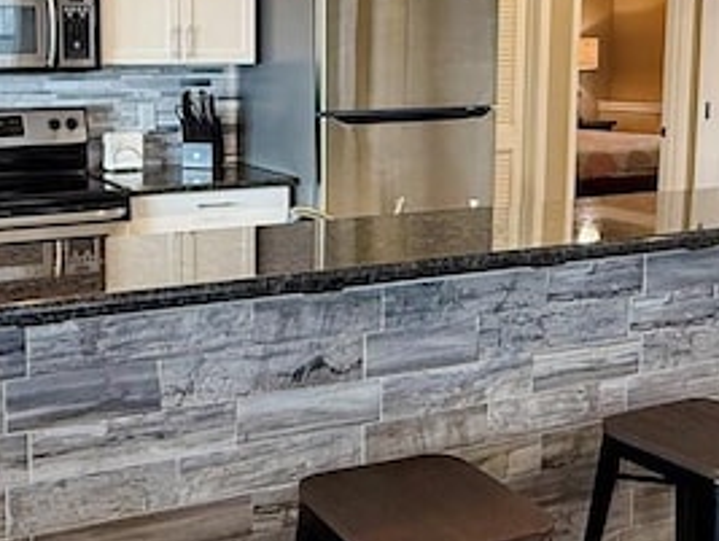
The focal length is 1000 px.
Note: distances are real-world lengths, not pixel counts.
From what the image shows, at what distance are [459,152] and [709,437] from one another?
225 centimetres

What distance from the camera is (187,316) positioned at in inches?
64.4

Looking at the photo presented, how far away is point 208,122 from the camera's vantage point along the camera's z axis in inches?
160

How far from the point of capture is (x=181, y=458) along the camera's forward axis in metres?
1.66

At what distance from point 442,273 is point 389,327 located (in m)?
0.22

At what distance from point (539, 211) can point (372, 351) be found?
0.55 metres

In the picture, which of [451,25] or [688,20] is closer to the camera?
[451,25]

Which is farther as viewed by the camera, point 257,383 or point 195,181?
point 195,181

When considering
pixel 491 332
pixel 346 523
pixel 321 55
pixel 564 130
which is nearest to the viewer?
pixel 346 523

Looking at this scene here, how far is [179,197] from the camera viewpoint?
3.65 m

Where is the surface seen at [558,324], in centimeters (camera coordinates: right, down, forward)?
(38, 10, 203)

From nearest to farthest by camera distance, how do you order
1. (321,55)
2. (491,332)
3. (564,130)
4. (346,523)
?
(346,523), (491,332), (321,55), (564,130)

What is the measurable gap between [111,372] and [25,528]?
0.27m

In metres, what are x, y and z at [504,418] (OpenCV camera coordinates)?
(0.27, 0.28, 1.99)

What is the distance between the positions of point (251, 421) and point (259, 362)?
0.10 metres

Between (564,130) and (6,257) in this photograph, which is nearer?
(6,257)

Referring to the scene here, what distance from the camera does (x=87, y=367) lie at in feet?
5.08

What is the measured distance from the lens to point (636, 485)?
2.24 m

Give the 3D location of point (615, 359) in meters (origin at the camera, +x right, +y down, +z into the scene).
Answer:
(0.51, 0.17, 2.12)

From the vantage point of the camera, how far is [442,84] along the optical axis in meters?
3.89

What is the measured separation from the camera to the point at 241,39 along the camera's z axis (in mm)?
3962

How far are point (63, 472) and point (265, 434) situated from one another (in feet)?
1.15

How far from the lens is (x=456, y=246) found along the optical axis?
174cm
